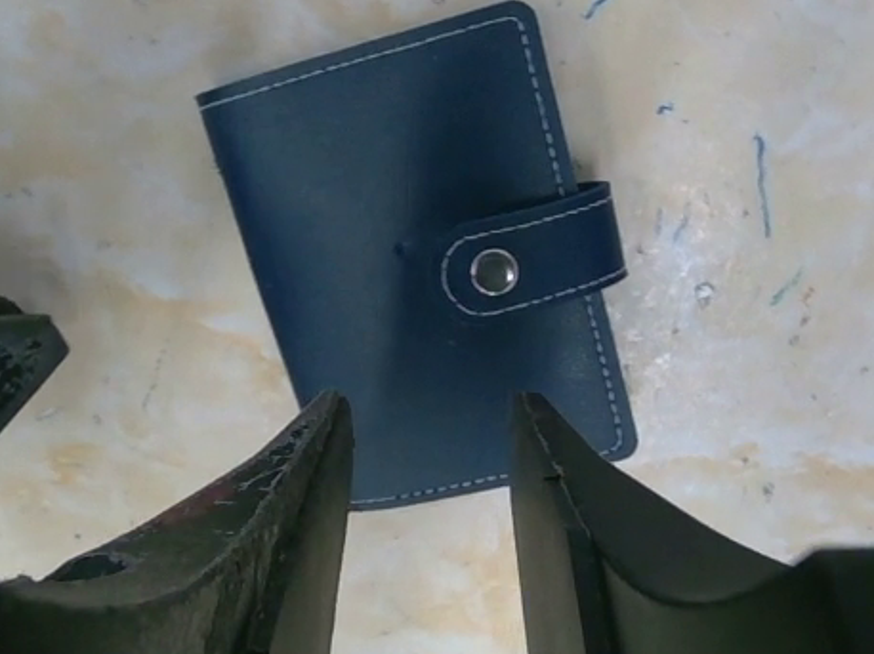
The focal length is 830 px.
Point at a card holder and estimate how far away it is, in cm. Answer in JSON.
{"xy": [428, 237], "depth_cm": 18.1}
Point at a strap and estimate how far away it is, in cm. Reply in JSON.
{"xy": [535, 256], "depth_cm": 17.3}
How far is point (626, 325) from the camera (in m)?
0.20
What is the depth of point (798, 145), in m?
0.19
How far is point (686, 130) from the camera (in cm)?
19.0
